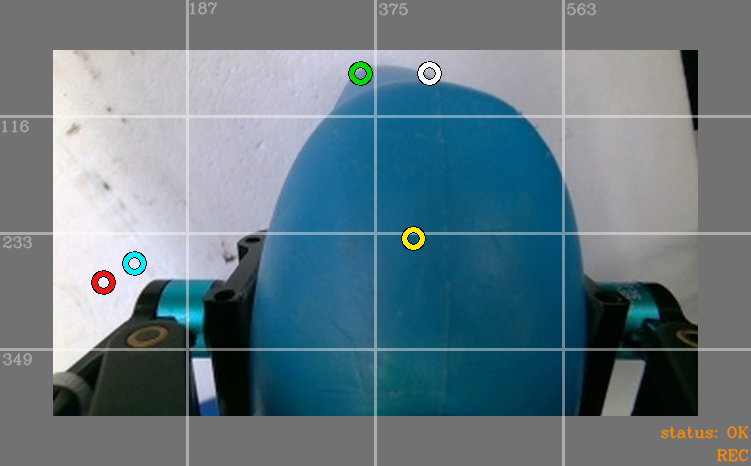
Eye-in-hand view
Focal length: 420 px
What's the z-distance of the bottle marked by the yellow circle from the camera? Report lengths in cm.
around 6.8 cm

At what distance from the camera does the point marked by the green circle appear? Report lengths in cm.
around 20.7 cm

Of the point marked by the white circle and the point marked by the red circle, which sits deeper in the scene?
the point marked by the red circle

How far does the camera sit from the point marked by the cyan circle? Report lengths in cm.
around 24.1 cm

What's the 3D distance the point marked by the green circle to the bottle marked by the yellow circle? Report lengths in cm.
around 16.1 cm

